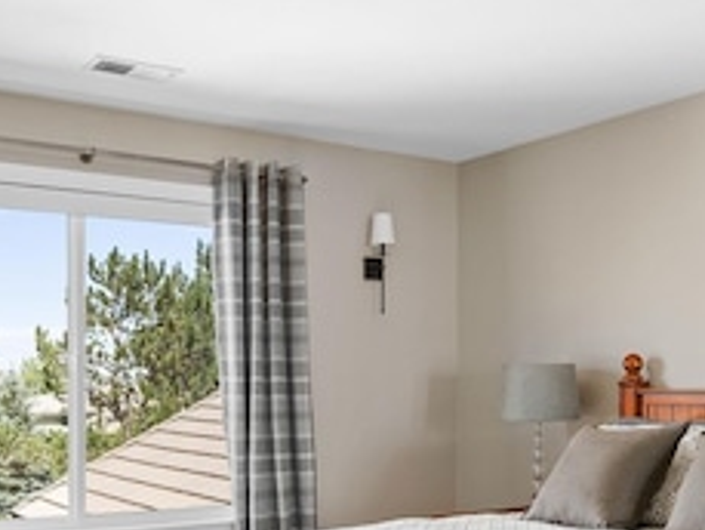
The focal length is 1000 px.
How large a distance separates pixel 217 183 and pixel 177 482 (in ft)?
4.77

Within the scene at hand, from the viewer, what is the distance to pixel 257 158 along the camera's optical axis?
4.99m

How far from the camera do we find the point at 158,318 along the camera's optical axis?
15.8 ft

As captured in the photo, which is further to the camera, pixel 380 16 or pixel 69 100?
pixel 69 100

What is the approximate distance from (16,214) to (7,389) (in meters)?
0.79

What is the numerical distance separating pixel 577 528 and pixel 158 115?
2633mm

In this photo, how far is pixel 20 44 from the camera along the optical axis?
3747 millimetres

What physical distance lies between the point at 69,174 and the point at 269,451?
1564mm

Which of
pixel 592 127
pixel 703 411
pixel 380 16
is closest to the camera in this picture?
pixel 380 16

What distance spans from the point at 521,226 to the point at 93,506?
255 centimetres

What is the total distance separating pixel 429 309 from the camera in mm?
5510

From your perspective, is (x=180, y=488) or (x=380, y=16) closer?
(x=380, y=16)

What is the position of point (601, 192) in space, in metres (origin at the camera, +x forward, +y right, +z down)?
(4.81, 1.17, -0.33)

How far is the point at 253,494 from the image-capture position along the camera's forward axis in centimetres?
465

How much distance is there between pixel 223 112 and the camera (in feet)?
15.4

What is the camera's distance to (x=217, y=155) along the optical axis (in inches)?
191

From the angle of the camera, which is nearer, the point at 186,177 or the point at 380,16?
the point at 380,16

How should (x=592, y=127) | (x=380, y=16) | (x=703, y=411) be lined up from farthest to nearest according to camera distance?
(x=592, y=127), (x=703, y=411), (x=380, y=16)

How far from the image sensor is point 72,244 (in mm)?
4609

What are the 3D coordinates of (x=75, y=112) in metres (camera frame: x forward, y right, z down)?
(4.50, -1.23, -0.66)

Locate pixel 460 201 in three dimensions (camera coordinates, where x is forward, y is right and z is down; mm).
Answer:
(5681, 600, -338)

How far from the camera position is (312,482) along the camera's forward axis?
15.7 feet

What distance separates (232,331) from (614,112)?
203cm
